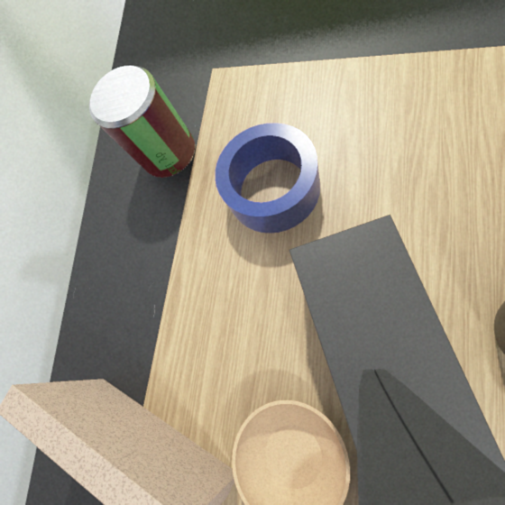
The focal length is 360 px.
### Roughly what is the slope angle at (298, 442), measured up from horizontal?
0°.

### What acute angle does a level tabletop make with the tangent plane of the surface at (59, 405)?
90°.

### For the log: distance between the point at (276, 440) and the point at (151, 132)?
13 inches.

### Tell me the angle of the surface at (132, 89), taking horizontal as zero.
0°.

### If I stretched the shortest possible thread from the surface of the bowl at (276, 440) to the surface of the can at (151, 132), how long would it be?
11 inches.

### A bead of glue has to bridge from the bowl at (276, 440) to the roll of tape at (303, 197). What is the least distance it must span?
7 inches.

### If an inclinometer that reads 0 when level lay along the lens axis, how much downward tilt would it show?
68°.

